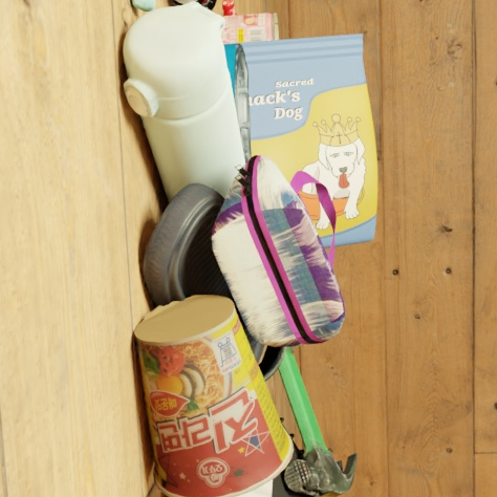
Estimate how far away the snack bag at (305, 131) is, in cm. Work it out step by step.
Edge pixels: (312, 37), (339, 245)
Physical span ≈ 21.2 cm
Span in pixels = √((339 - 312)² + (245 - 37)²) = 210 px
Focal length ≈ 960 px
Distance from the camera = focal length · physical span / span in pixels = 960 · 21.2 / 210 = 96.9 cm
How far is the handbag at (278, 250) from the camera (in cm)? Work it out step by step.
Edge pixels: (250, 158), (334, 337)
Physical span ≈ 14.2 cm
Span in pixels = √((334 - 250)² + (337 - 158)²) = 198 px
Distance from the camera = focal length · physical span / span in pixels = 960 · 14.2 / 198 = 68.8 cm
